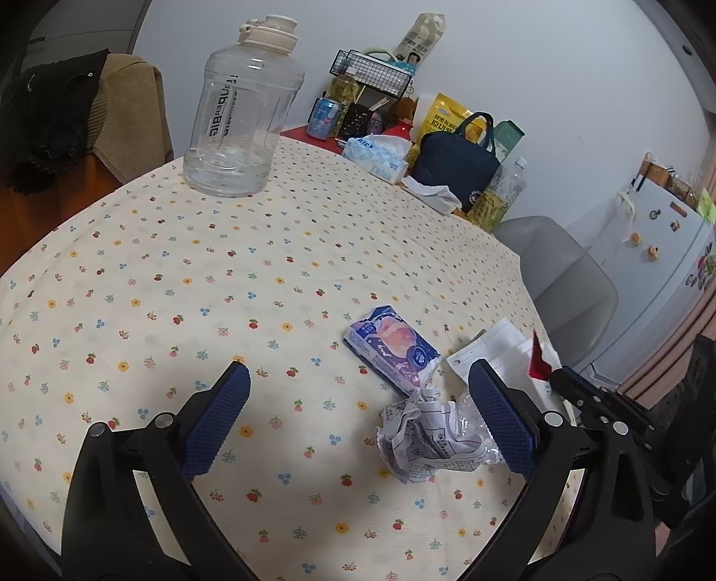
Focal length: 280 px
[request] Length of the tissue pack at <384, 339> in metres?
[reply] 0.072 metres
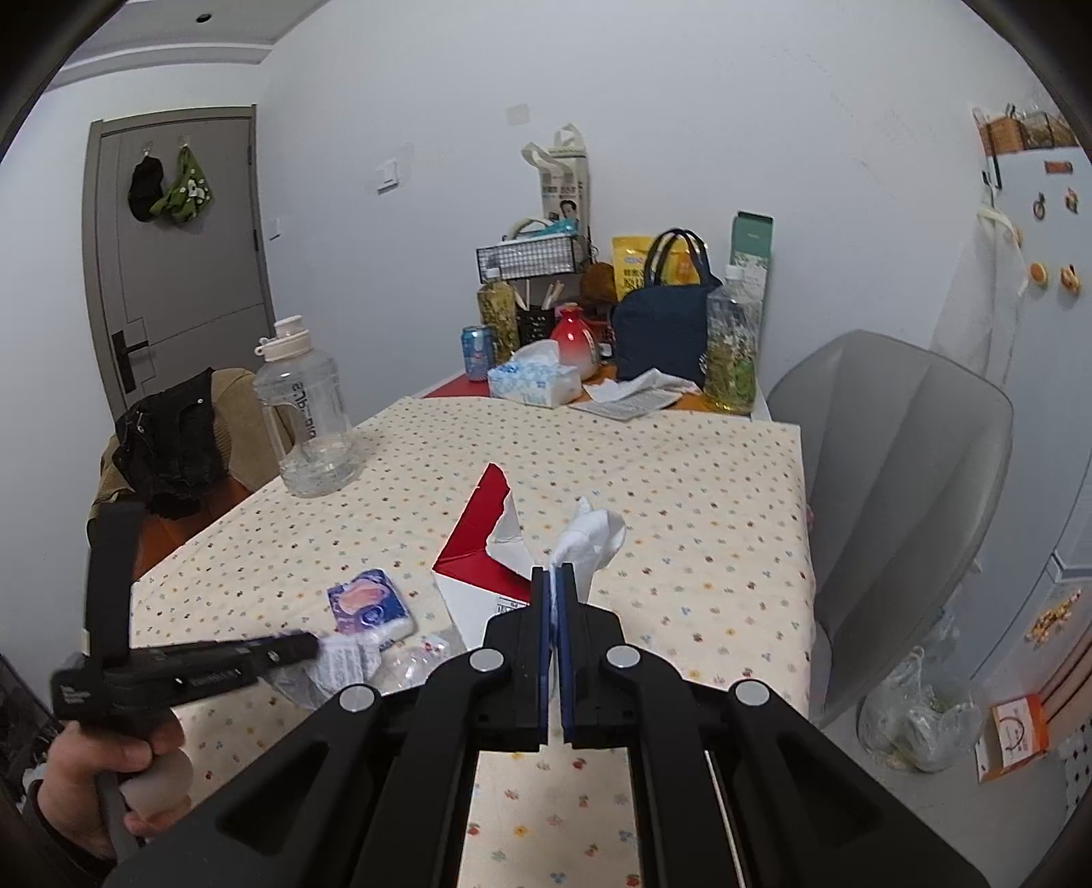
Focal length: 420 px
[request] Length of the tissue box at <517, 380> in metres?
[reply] 0.159 metres
